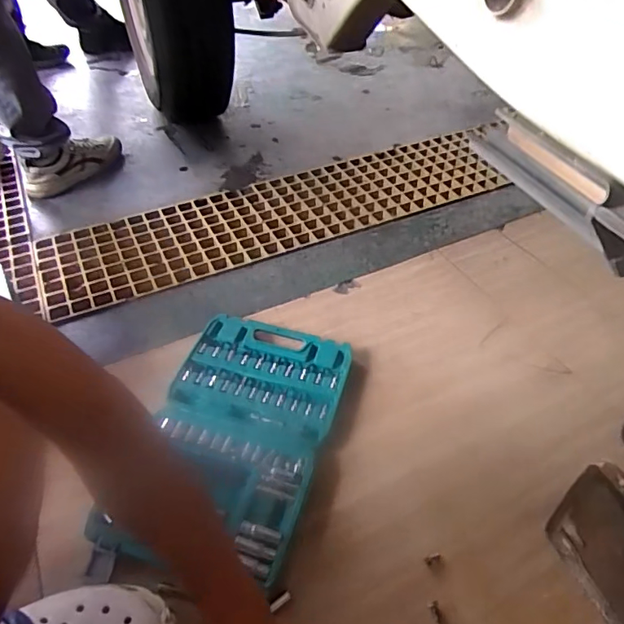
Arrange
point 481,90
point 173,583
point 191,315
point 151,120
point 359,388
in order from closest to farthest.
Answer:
point 173,583 → point 359,388 → point 191,315 → point 151,120 → point 481,90

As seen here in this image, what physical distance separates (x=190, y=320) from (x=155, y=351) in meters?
0.085

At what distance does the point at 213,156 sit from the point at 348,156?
337 millimetres

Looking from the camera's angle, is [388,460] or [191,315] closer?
[388,460]

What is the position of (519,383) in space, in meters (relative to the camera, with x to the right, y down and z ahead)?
(0.321, 0.110, 0.764)

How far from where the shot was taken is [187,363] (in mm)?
757

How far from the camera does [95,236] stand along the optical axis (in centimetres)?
100.1

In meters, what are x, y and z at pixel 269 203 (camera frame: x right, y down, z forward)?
(-0.095, -0.242, 1.101)

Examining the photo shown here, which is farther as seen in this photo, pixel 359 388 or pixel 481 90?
pixel 481 90

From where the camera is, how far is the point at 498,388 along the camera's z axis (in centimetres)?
75.9

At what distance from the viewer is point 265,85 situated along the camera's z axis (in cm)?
153.0

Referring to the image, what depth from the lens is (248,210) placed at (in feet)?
3.534

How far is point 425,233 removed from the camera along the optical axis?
3.376ft

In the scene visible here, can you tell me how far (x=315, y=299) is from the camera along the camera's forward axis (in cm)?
88.7

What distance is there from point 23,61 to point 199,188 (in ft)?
1.324

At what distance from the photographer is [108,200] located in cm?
111.0

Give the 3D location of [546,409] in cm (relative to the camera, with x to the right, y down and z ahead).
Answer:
(34.6, 14.4, 73.1)

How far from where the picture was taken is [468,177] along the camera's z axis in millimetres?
1175

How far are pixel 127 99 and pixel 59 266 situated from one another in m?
0.694

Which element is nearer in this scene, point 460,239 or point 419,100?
point 460,239

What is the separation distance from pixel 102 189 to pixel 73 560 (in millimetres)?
826

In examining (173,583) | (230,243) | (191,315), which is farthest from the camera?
(230,243)

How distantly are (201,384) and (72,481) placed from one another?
205mm
